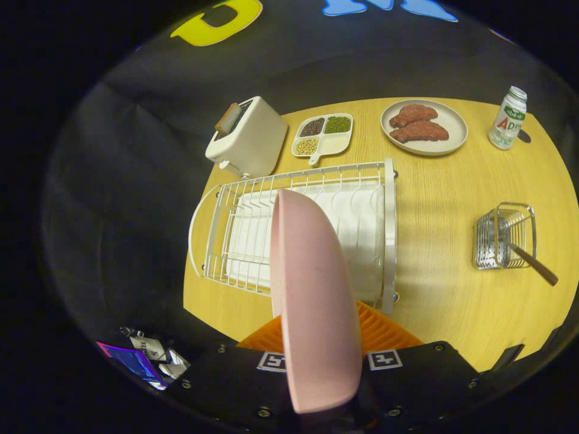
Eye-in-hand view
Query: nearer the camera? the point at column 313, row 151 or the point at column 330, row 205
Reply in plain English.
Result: The closer one is the point at column 330, row 205.
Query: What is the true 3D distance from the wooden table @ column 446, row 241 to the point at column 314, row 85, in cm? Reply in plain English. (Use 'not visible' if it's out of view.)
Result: My estimate is 62.7 centimetres.
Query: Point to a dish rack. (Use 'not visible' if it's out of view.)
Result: column 389, row 229
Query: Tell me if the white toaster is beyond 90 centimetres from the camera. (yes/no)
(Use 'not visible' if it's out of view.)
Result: No
